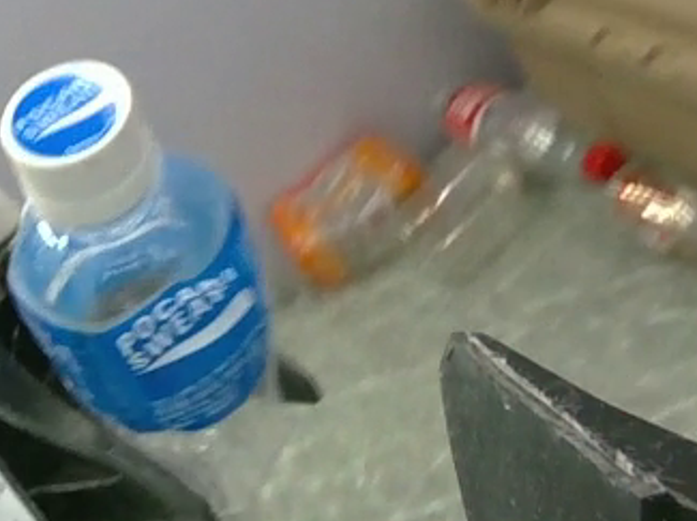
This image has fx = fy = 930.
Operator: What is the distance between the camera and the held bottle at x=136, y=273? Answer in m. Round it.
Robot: 0.22
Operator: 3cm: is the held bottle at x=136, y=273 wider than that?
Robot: Yep.
